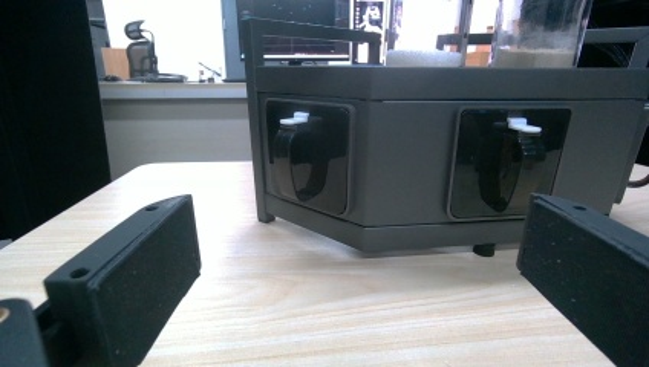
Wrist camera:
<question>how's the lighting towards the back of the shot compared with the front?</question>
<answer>brighter at the back, a bit washed out</answer>
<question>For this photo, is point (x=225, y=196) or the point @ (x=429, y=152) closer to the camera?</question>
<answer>point @ (x=429, y=152)</answer>
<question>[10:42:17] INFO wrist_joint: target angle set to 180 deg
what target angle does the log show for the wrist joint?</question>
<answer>the wrist joint's target angle was set to 180 deg.</answer>
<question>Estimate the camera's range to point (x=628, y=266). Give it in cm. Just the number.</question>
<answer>6.4</answer>
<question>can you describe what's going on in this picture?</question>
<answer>a dark grey rack with two glossy black panels sits on a light wood-grain table, with a clear container on top of it. two black gripper fingers reach in from the left and right edges. behind it there's what looks like an office, with a black chair and a screen.</answer>
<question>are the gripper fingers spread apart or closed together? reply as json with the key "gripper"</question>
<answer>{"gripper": "spread apart"}</answer>
